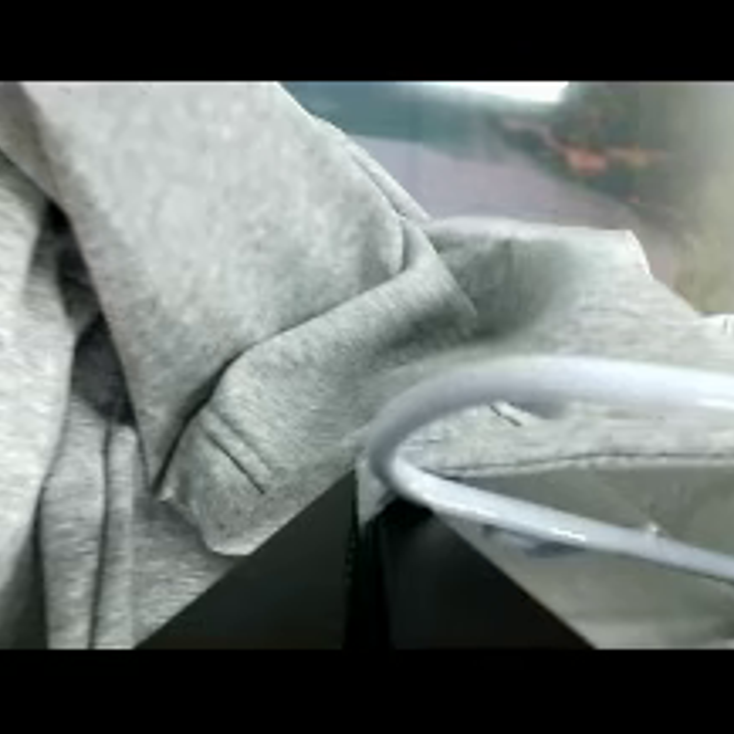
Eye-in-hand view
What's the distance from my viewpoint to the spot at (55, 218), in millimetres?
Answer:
238 mm
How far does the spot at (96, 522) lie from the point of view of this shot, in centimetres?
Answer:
26.2 cm
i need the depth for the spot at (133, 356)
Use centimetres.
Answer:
26.5 cm
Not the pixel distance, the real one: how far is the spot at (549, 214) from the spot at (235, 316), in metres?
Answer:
0.228 m
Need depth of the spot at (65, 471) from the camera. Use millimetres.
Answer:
262 mm
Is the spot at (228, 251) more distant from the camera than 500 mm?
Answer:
no
